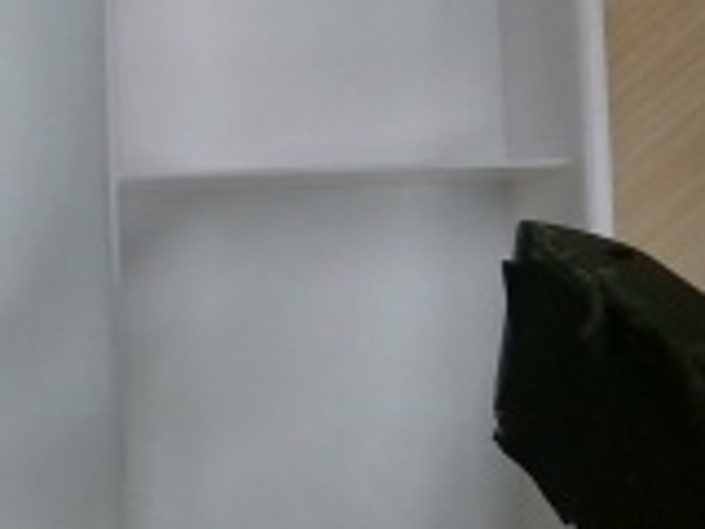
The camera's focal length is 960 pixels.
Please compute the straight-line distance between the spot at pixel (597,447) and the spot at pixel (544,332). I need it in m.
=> 0.013 metres
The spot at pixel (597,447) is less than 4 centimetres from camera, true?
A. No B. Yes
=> A.
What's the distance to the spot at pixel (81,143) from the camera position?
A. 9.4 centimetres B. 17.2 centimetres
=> B.
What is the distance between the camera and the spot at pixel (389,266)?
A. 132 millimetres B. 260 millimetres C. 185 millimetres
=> C.
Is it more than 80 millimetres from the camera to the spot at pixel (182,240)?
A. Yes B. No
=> A.
